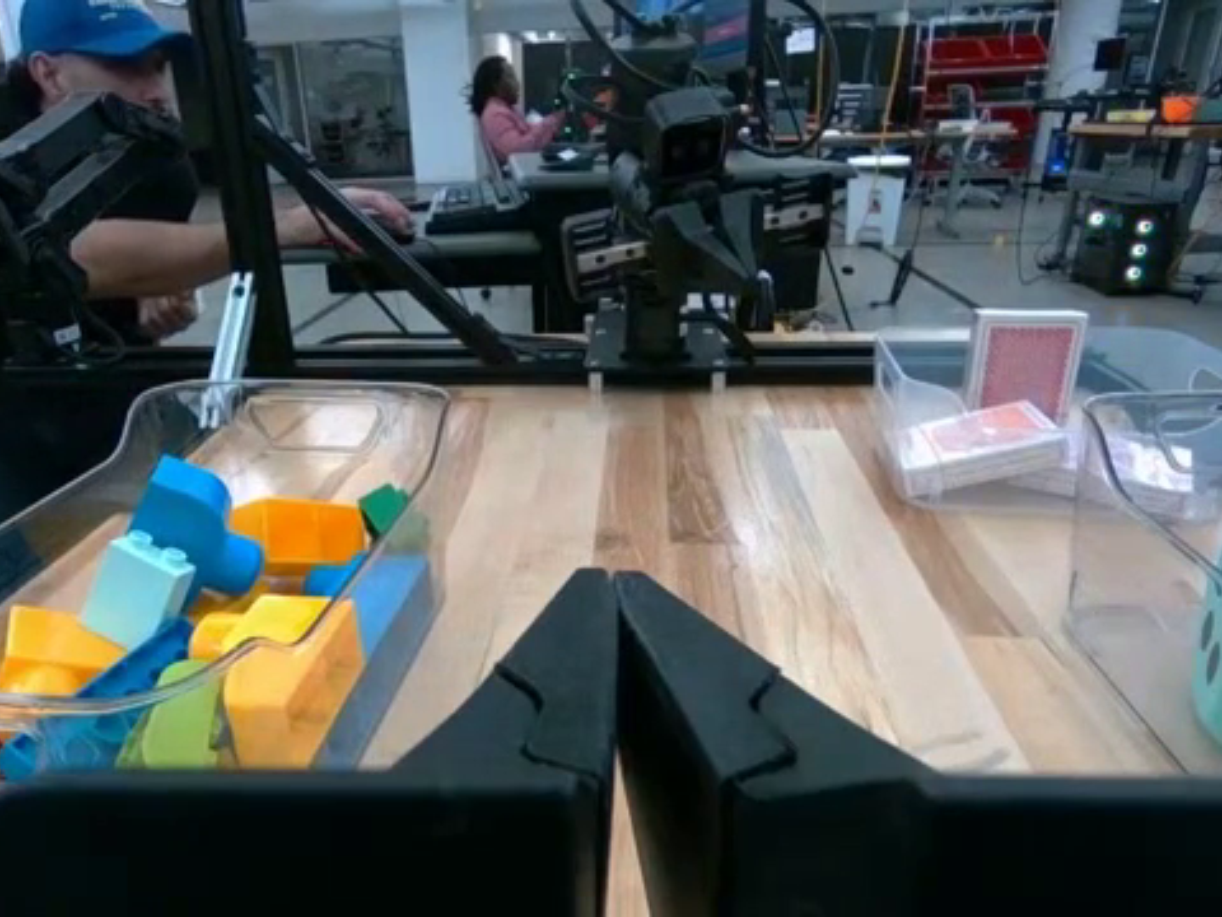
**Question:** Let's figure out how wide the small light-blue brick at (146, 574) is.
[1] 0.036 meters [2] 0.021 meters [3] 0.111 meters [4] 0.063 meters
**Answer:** 1

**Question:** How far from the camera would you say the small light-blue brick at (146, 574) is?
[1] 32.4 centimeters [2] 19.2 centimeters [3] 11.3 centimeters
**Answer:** 1

